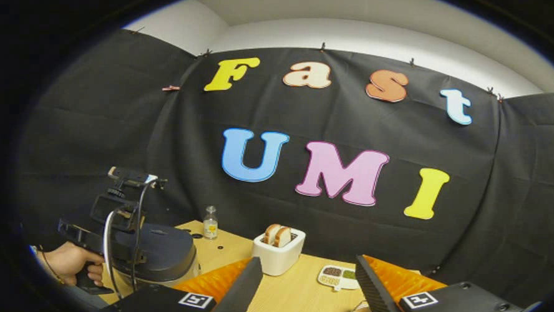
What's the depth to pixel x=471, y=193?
About 0.586 metres.

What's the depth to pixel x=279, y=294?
About 0.490 metres.

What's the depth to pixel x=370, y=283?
About 0.083 metres.

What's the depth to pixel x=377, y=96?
About 0.785 metres.

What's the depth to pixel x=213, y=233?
About 0.847 metres.

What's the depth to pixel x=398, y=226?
About 0.702 metres.

